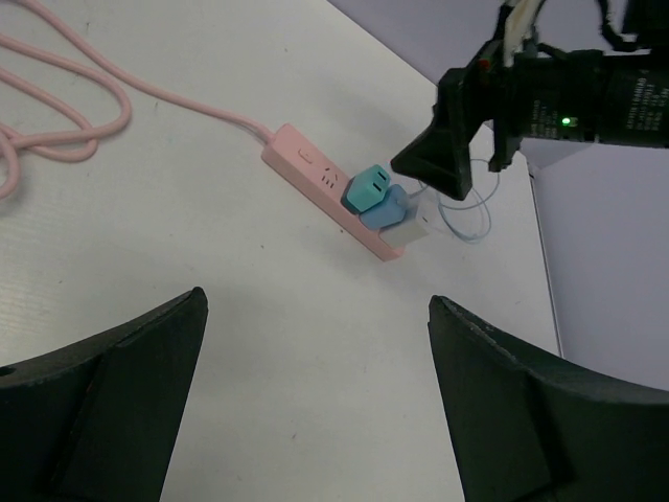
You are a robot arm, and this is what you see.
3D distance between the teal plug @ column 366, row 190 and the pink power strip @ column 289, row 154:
9 centimetres
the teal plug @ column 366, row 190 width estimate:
6 centimetres
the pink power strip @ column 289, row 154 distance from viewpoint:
43 centimetres
